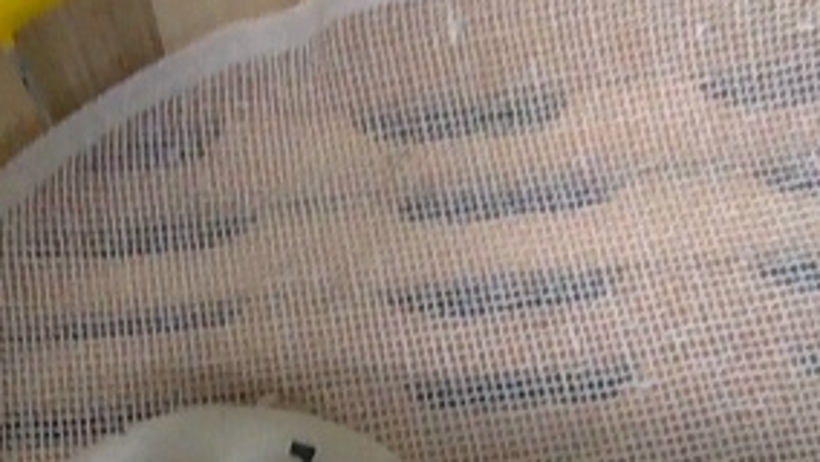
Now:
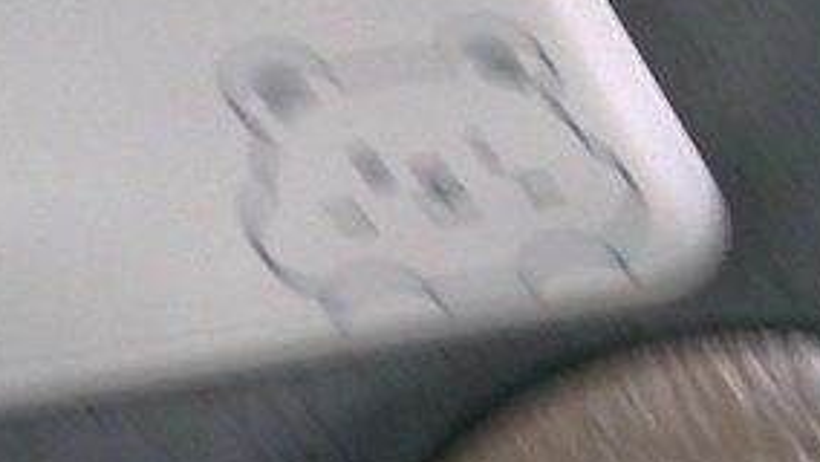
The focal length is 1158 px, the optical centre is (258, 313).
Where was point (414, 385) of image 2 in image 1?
out of view
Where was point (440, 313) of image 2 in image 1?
out of view
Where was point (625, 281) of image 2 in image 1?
out of view
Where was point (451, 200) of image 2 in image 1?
out of view
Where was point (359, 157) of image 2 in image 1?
out of view
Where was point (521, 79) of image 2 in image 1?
out of view
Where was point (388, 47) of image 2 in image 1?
out of view
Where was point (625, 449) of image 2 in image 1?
out of view
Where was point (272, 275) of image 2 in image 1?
out of view
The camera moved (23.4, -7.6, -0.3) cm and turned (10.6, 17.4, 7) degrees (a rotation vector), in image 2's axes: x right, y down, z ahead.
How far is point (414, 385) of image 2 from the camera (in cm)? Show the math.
Same point in image 1: out of view, so can't triangulate
Depth ≈ 28.6 cm
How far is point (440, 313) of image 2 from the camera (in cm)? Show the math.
Same point in image 1: out of view, so can't triangulate
Depth ≈ 29.5 cm
